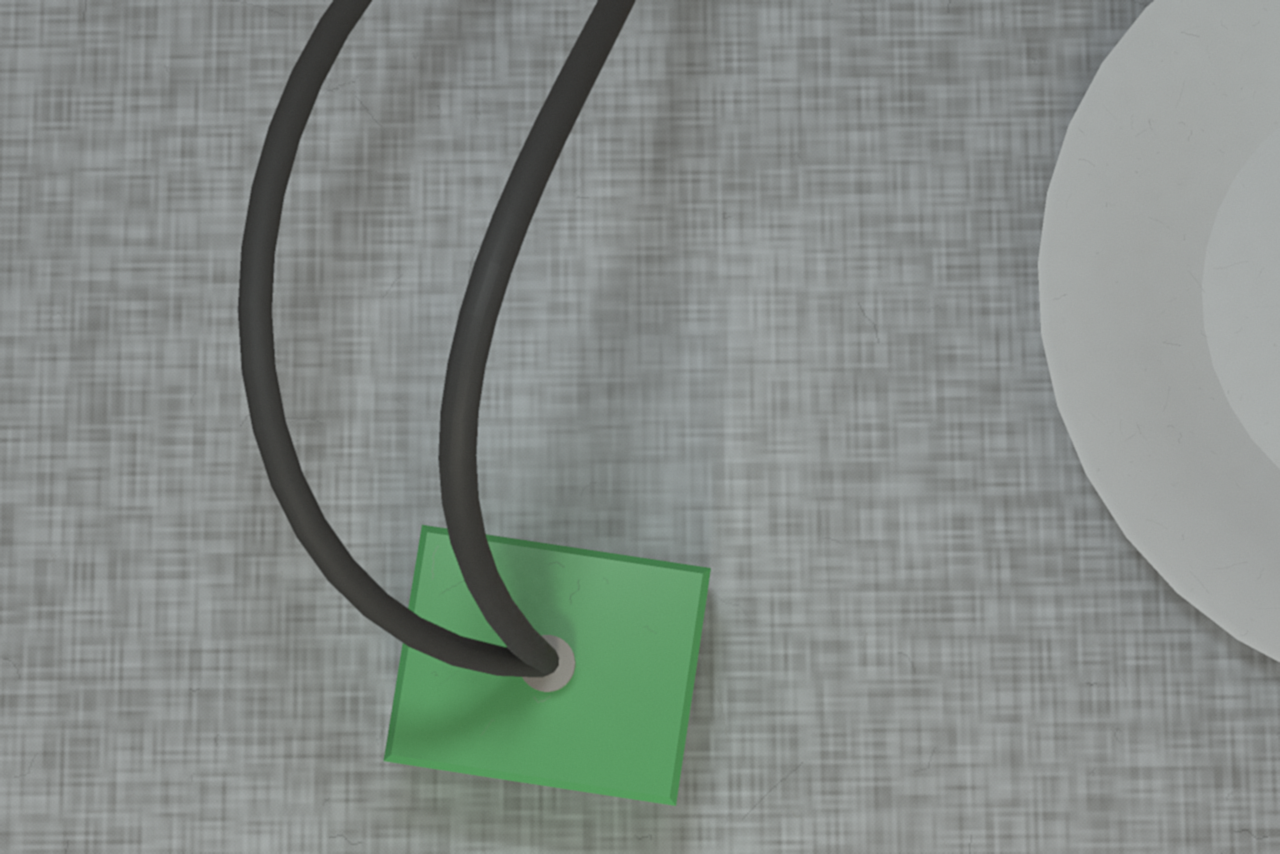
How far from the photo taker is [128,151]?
741 millimetres

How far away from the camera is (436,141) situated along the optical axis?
29.14 inches

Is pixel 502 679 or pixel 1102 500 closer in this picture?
pixel 502 679

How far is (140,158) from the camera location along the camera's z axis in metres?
0.740

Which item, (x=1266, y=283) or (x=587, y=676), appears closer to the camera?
(x=587, y=676)

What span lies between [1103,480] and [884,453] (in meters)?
0.064

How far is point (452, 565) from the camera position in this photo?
2.186 feet

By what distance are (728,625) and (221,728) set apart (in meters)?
0.148

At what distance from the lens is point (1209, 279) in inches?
28.67

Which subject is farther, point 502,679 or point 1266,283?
point 1266,283

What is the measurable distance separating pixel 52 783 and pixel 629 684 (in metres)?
0.177

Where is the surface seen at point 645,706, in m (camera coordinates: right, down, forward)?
(0.001, 0.073, 0.661)

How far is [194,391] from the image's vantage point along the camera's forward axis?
731mm

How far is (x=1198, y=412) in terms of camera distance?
720mm

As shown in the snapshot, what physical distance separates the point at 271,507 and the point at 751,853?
0.169m

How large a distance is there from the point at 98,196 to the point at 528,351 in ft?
0.442

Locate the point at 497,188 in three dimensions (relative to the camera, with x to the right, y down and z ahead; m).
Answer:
(-0.042, -0.070, 0.738)

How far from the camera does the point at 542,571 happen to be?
66.6cm

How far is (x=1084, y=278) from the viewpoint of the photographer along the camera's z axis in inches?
28.09

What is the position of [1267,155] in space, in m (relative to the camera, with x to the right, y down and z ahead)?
(0.183, -0.079, 0.733)

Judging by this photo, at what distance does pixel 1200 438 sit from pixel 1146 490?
2.6cm
